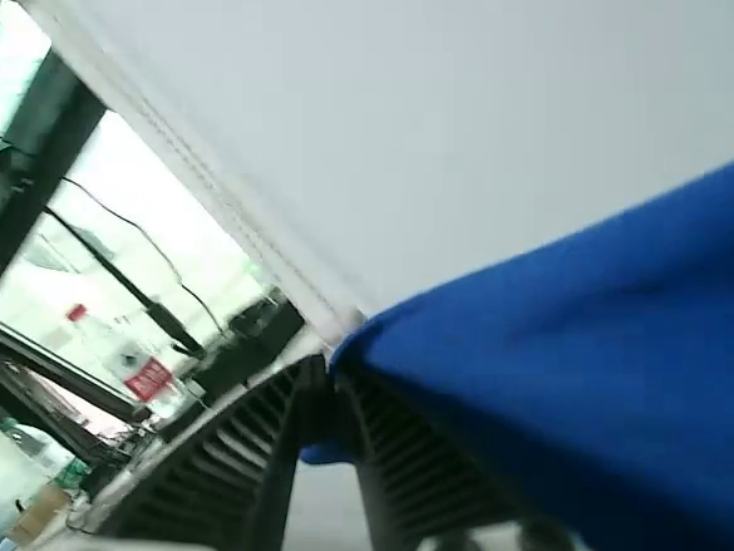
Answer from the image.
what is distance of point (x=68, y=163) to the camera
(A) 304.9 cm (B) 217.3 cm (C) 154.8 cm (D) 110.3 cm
D
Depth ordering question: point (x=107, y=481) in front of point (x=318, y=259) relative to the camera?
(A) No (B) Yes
A
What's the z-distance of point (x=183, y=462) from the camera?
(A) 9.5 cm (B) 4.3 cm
A
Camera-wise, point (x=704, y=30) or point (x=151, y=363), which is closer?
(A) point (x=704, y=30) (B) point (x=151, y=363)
A
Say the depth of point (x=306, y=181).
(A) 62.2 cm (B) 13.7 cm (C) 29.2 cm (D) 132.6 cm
A
